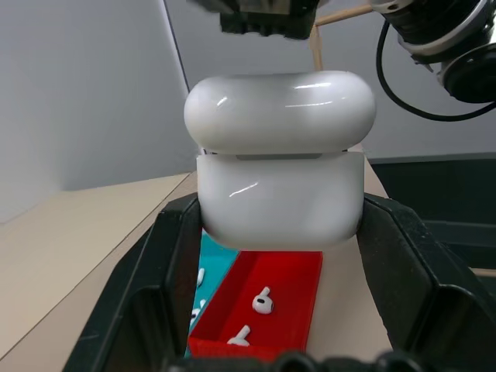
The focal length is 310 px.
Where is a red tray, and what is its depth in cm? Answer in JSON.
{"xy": [235, 300], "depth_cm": 27.9}
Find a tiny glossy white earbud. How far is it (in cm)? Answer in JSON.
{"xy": [262, 304], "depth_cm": 25.4}
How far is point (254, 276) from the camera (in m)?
0.310
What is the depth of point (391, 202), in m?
0.084
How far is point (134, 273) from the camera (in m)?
0.062
